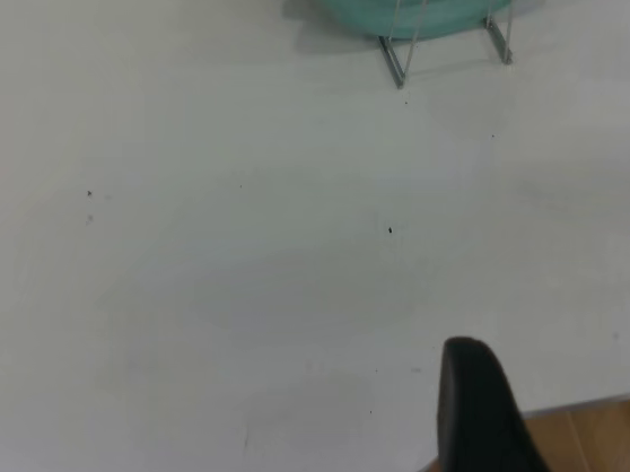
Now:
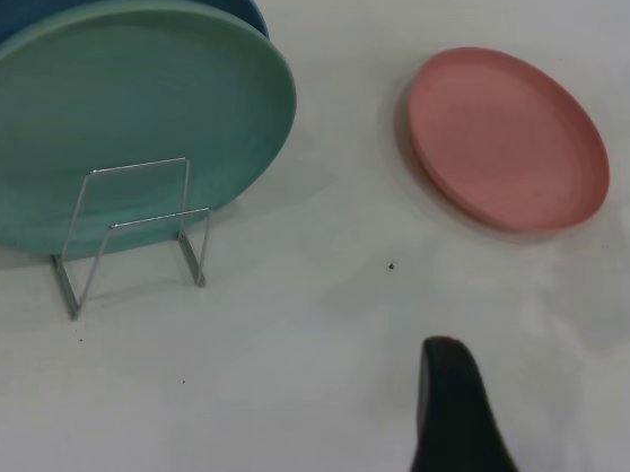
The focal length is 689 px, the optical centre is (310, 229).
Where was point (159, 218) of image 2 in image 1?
[469, 2]
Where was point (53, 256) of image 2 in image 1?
[383, 40]
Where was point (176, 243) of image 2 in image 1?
[485, 31]
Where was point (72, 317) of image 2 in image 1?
[399, 87]
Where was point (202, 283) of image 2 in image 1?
[509, 60]
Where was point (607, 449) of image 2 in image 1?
out of view
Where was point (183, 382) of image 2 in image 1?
[492, 136]
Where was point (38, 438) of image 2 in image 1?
[376, 169]
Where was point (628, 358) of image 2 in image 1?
out of view
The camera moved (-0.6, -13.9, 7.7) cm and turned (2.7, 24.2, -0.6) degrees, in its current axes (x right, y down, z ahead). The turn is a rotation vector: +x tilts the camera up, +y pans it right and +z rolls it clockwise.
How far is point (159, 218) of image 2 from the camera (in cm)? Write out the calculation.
In image 1: (469, 2)
Lens distortion: small
Without the rotation = (469, 2) rotated by (-2.7, -24.2, 0.6) degrees = (175, 39)
Parallax in y = 39 - 218 = -179 px
Pixels from centre = 39 - 229 = -190 px
Depth = (focal length * move down - pixels from centre * move ahead) / parallax = (689 * (-13.9) - (-190) * 7.7) / (-179) = (-9577.1 - (-1463)) / (-179) = -8114.1 / (-179) = 45.3 cm
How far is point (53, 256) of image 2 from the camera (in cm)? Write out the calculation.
In image 1: (383, 40)
Lens distortion: small
Without the rotation = (383, 40) rotated by (-2.7, -24.2, 0.6) degrees = (87, 66)
Parallax in y = 66 - 256 = -190 px
Pixels from centre = 66 - 229 = -163 px
Depth = (focal length * move down - pixels from centre * move ahead) / parallax = (689 * (-13.9) - (-163) * 7.7) / (-190) = (-9577.1 - (-1255.1)) / (-190) = -8322 / (-190) = 43.8 cm
